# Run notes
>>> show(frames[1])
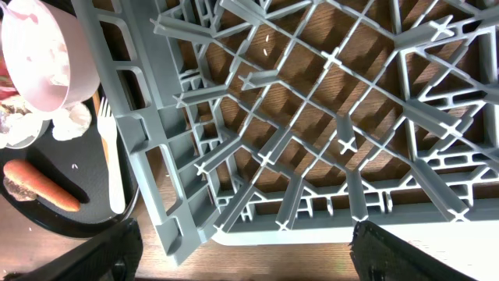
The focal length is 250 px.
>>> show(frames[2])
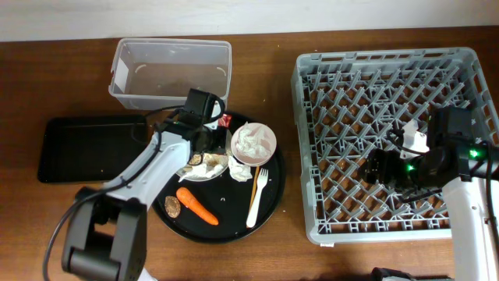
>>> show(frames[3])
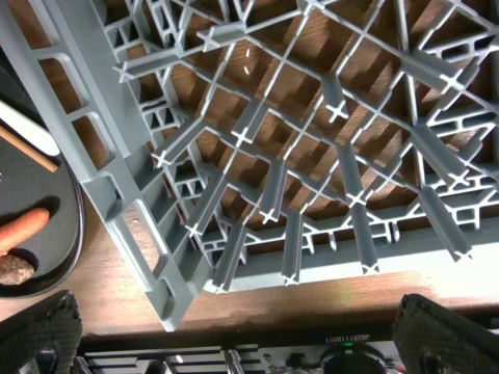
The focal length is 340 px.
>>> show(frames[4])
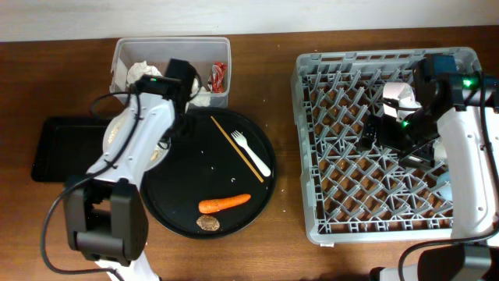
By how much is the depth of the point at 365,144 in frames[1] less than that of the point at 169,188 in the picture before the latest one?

7.7 centimeters

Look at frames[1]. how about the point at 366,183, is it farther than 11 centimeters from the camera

yes

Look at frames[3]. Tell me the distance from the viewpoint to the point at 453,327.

7.4 centimeters

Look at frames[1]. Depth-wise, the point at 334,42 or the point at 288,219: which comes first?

the point at 288,219

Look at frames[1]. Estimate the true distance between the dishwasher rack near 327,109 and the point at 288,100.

3.9 centimeters

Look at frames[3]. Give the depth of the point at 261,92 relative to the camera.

26.9 centimeters

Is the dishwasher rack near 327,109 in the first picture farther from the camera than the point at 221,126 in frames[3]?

no

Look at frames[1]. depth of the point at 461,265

24.7 centimeters

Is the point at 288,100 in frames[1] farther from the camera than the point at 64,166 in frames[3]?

no

